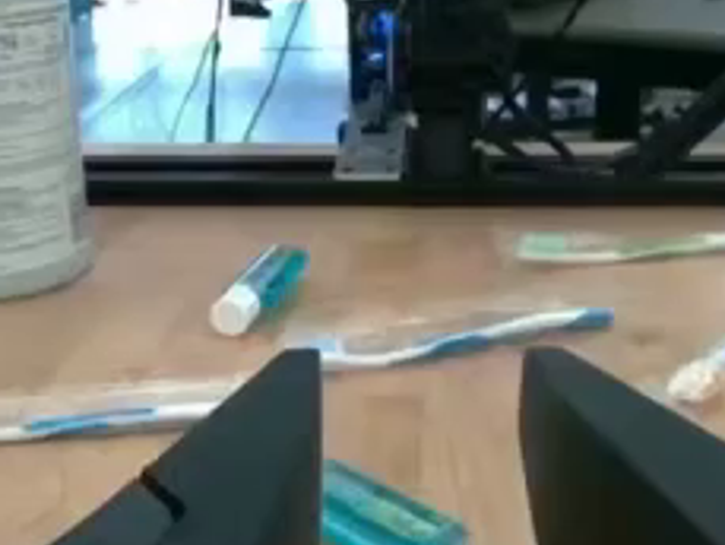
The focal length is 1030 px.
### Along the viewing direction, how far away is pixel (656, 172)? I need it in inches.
29.3 inches

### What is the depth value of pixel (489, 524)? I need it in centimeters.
40.3 centimeters

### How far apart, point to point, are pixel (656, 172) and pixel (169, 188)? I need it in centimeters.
35.9 centimeters

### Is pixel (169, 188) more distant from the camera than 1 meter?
nope

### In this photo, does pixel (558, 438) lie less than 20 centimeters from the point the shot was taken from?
yep

